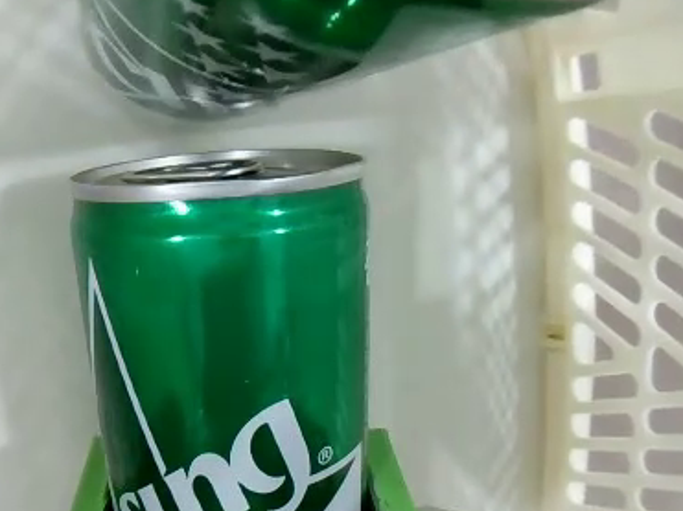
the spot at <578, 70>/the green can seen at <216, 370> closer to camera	the green can seen at <216, 370>
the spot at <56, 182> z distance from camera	14.7 cm
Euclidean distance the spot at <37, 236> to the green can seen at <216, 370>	7.6 cm
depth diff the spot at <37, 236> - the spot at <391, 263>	-3.1 cm
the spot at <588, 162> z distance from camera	17.3 cm
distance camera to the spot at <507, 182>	18.8 cm
